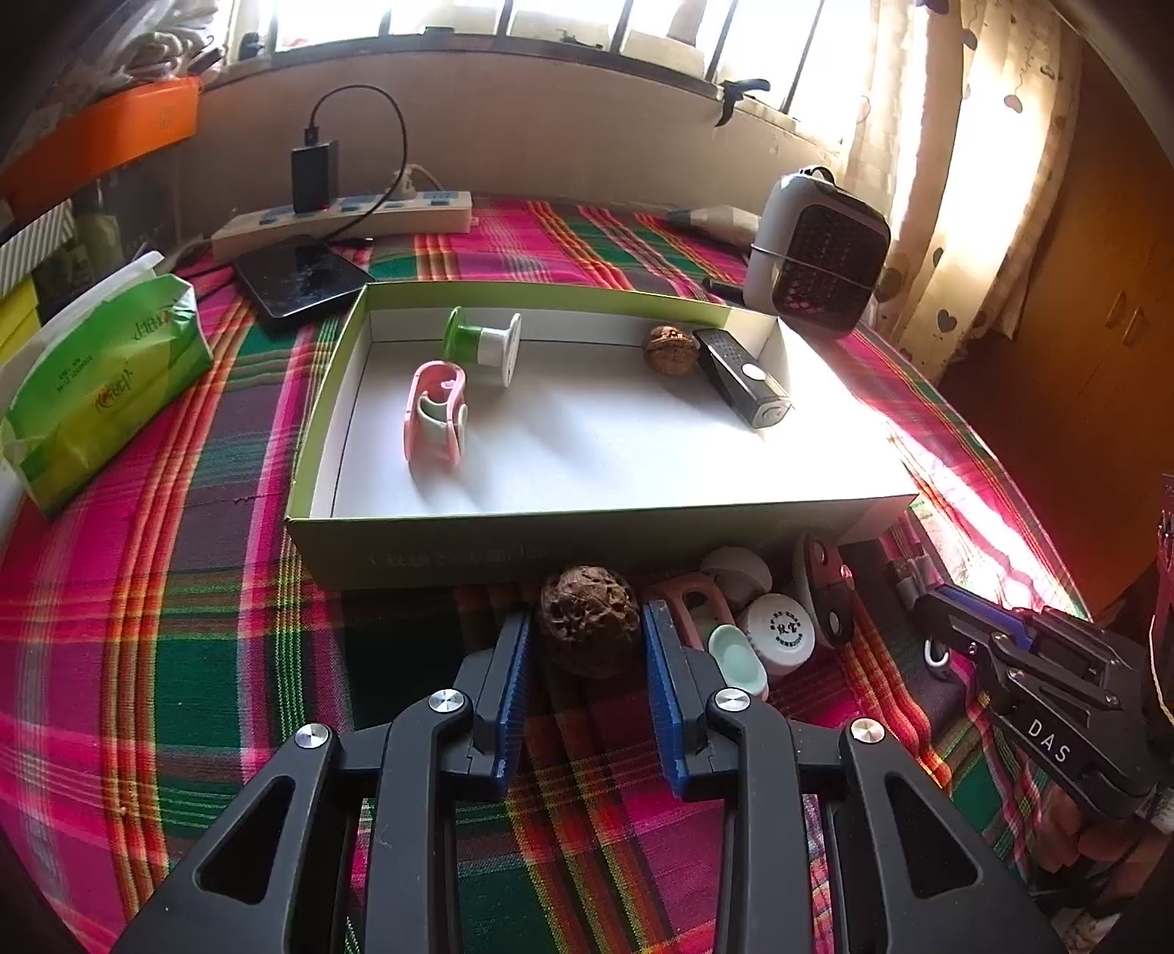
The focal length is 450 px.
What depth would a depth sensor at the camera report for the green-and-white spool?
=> 18.4 cm
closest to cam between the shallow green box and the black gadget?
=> The shallow green box
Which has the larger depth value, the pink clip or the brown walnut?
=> The pink clip
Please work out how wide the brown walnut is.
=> 2.5 cm
